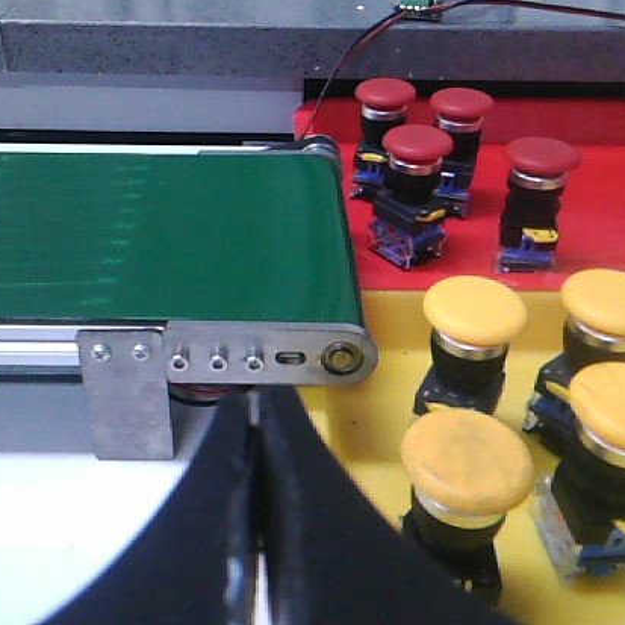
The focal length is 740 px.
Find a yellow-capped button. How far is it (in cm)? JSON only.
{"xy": [475, 310], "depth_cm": 28.1}
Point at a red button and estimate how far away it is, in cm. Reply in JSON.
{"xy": [539, 156], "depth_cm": 39.4}
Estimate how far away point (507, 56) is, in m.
0.542
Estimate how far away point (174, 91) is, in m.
0.576
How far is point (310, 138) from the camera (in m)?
0.433
